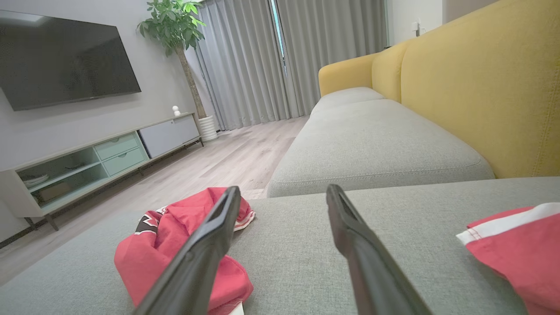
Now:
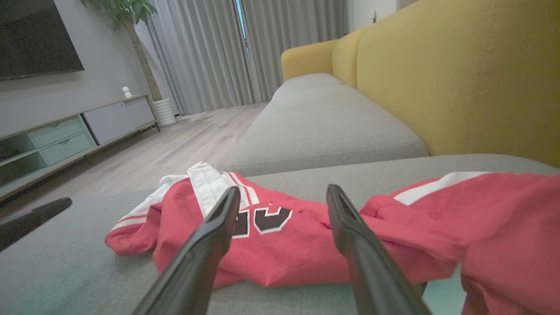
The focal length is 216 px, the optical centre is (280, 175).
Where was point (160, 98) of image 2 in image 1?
[204, 116]
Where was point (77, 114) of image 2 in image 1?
[134, 130]
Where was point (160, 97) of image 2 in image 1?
[204, 114]
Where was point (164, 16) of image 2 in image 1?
[209, 41]
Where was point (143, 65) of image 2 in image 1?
[190, 86]
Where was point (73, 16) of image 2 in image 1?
[133, 45]
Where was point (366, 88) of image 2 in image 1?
[413, 102]
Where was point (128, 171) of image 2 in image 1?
[175, 183]
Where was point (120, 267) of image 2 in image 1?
hidden
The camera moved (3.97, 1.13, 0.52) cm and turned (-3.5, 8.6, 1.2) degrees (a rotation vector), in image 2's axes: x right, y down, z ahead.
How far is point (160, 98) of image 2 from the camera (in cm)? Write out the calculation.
In image 1: (204, 116)
Lens distortion: small
With the camera's turn undone = (204, 116) rotated by (3.5, -8.6, -1.2) degrees = (162, 99)
Shift in x = 162 - 160 = 2 px, too small to triangulate
Estimated depth ≈ 307.2 cm
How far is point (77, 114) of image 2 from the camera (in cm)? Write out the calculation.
In image 1: (134, 130)
Lens distortion: too large to triangulate
Estimated depth ≈ 183.1 cm
